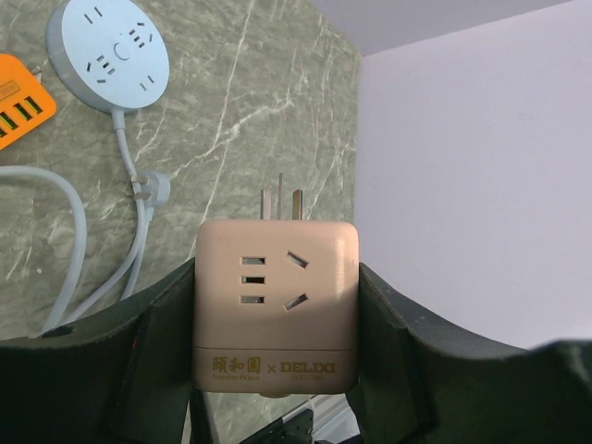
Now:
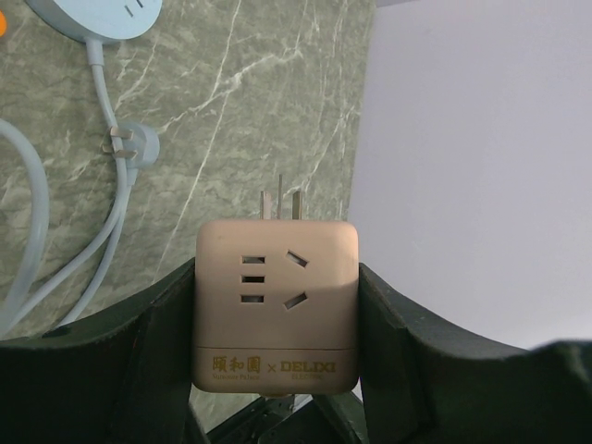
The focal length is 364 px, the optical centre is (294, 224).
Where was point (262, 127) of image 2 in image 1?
[260, 167]
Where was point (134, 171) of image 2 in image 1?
[151, 209]
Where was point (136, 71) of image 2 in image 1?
[150, 131]
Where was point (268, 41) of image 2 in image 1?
[261, 96]
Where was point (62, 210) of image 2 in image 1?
[95, 243]
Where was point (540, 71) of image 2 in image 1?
[513, 97]
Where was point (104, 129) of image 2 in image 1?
[127, 177]
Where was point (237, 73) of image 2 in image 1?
[235, 124]
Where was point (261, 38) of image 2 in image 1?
[254, 94]
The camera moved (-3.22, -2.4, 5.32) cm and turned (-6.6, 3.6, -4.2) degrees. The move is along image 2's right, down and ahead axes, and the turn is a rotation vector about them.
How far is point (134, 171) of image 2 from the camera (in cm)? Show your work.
Match in image 1: (151, 209)
Lens distortion: small
Without the rotation = (151, 209) rotated by (6.6, -3.6, 4.2) degrees = (125, 154)
Shift in y = 154 − 171 = -17 px
Pixels from centre = 154 − 224 = -70 px
Depth = (focal length × move down − pixels from centre × move ahead) ÷ shift = (364 × (-2.4) − (-70) × 5.32) ÷ (-17) = (-873.6 − (-372.4)) ÷ (-17) = -501.2 ÷ (-17) = 29.5 cm
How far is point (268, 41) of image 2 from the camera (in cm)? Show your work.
Match in image 1: (261, 96)
Lens distortion: small
Without the rotation = (261, 96) rotated by (6.6, -3.6, 4.2) degrees = (247, 42)
Shift in x = 247 − 268 = -21 px
Pixels from centre = 247 − 294 = -47 px
Depth = (focal length × move right − pixels from centre × move ahead) ÷ shift = (364 × (-3.22) − (-47) × 5.32) ÷ (-21) = (-1172.08 − (-250.04)) ÷ (-21) = -922.04 ÷ (-21) = 43.9 cm
